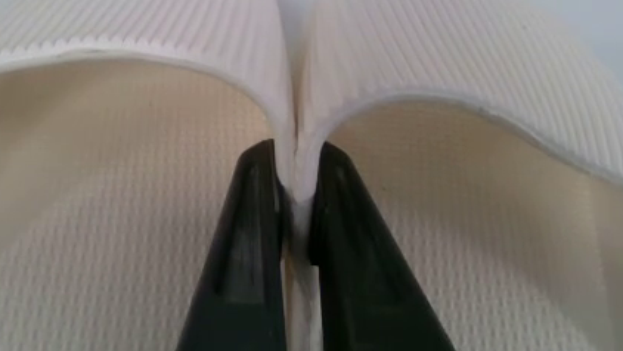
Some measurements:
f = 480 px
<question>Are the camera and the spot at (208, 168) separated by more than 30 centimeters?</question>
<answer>Nope.</answer>
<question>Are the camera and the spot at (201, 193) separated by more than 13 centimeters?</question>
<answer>Yep.</answer>
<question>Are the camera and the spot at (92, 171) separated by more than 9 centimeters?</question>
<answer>Yep.</answer>
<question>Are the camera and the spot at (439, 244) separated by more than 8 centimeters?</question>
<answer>Yep.</answer>
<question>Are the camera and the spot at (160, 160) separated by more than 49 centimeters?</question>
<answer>Nope.</answer>
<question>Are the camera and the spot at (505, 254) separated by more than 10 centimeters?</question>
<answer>Yep.</answer>
